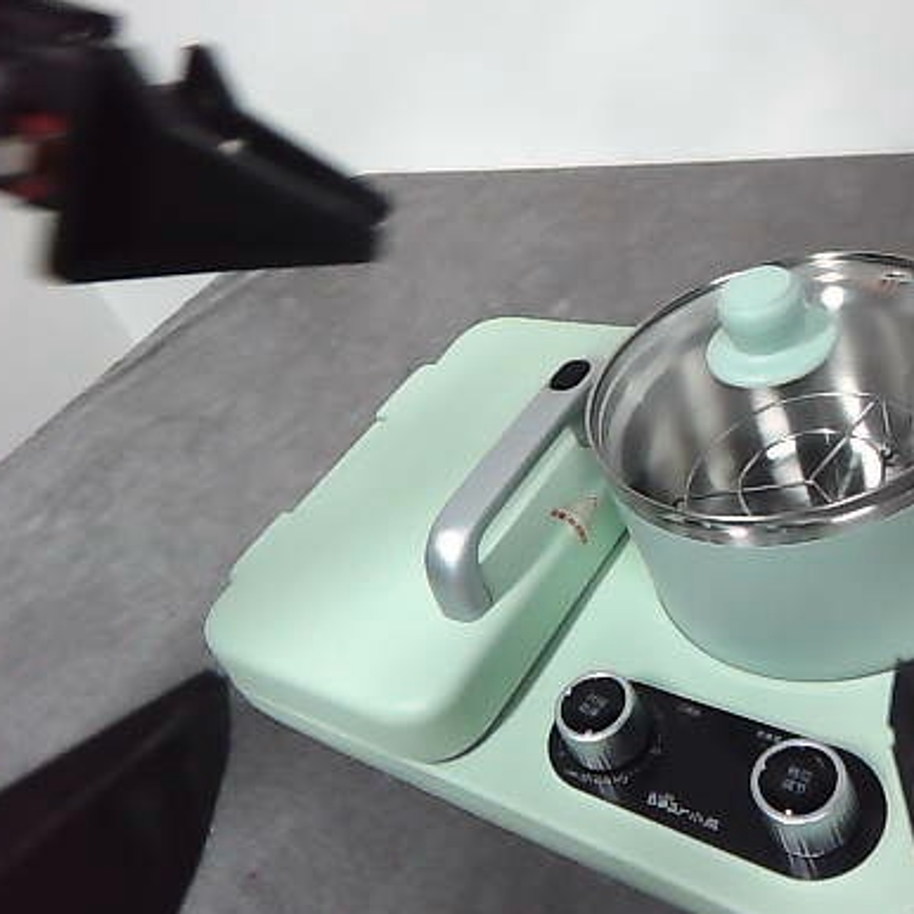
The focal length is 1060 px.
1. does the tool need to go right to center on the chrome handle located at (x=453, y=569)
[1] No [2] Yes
1
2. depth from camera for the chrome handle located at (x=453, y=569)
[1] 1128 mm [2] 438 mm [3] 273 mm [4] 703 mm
2
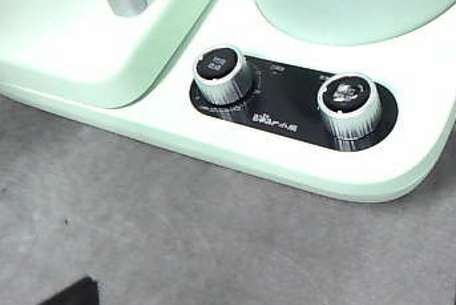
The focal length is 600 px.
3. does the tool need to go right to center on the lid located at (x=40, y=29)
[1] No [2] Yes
1
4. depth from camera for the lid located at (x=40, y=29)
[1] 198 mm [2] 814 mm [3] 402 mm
3
